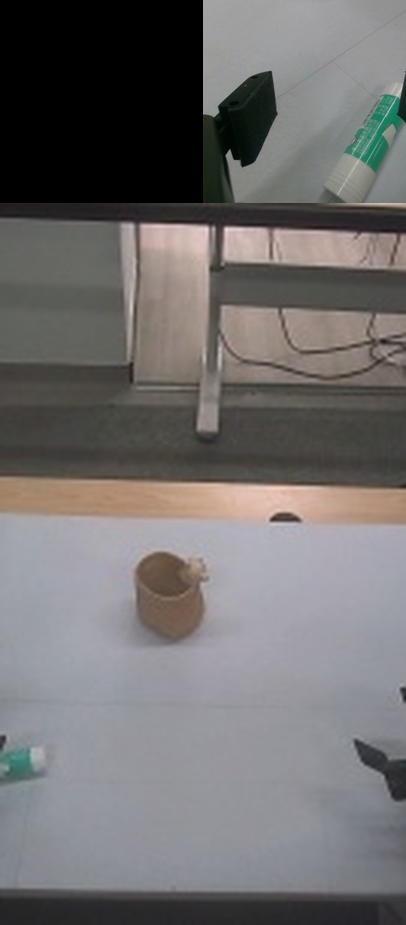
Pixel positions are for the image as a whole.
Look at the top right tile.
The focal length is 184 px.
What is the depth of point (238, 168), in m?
0.134
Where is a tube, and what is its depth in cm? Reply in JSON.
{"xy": [370, 139], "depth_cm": 12.1}
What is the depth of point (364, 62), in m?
0.185
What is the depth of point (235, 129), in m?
0.074
